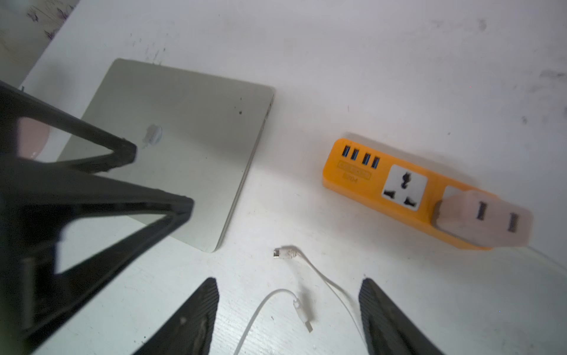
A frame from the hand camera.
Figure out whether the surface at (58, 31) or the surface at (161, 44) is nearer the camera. The surface at (161, 44).
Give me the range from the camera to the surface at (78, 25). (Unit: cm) 40.7 cm.
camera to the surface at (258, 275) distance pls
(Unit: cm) 22.4 cm.
